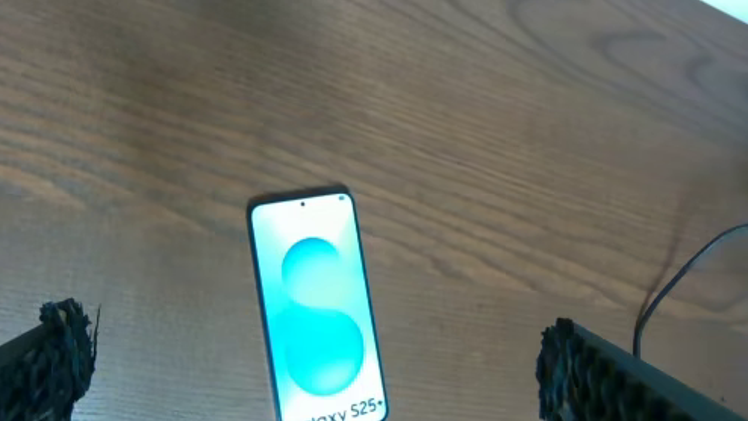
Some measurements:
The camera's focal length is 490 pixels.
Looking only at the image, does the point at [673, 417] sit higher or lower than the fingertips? lower
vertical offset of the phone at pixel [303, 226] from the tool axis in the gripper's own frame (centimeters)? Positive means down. 10.1
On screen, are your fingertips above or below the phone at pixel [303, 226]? below
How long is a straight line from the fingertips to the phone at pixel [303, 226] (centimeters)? 23.1
